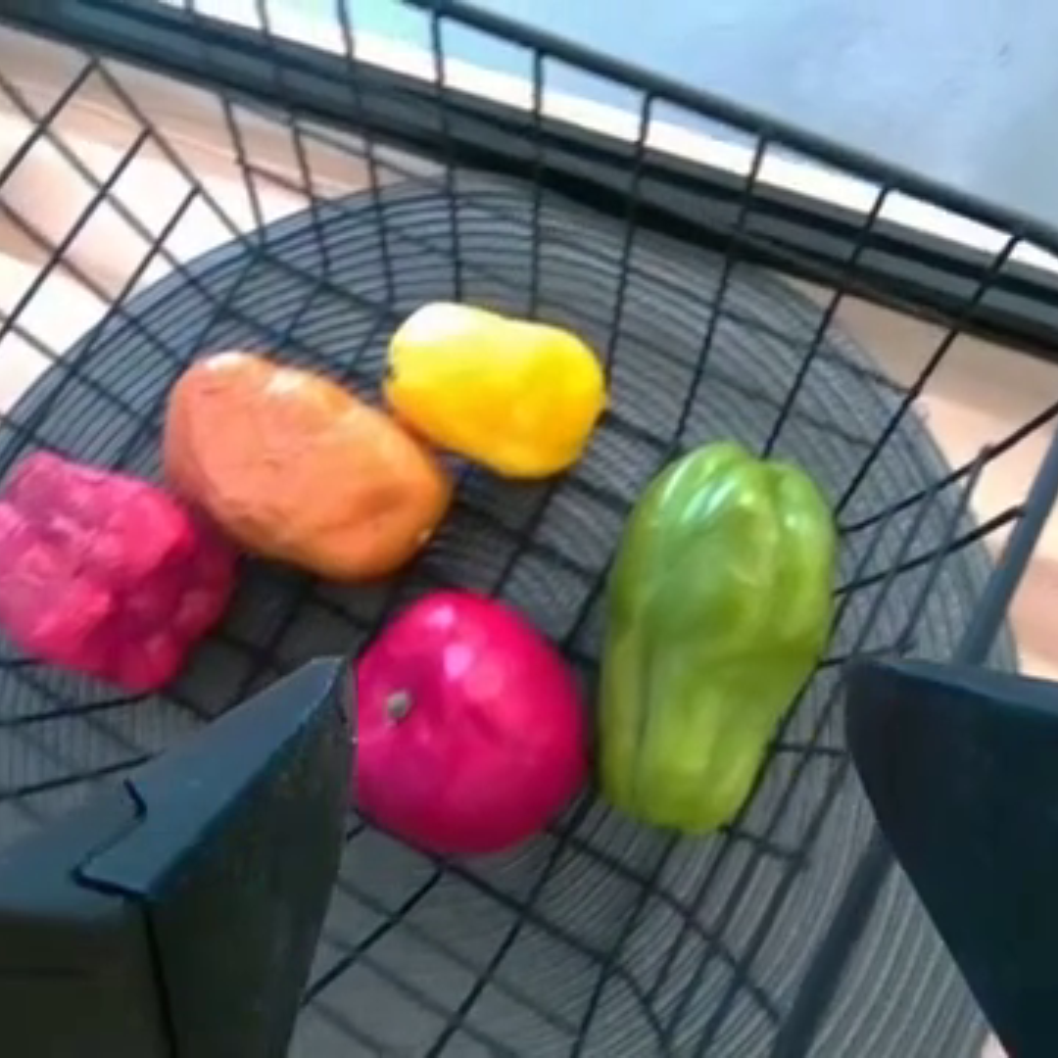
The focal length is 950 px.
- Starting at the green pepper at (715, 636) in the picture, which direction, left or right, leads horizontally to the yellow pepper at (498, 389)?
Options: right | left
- left
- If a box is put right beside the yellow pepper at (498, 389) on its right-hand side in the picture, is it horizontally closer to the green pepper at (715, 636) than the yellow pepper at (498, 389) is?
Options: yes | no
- yes
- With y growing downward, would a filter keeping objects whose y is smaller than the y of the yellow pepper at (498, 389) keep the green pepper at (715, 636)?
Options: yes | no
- no
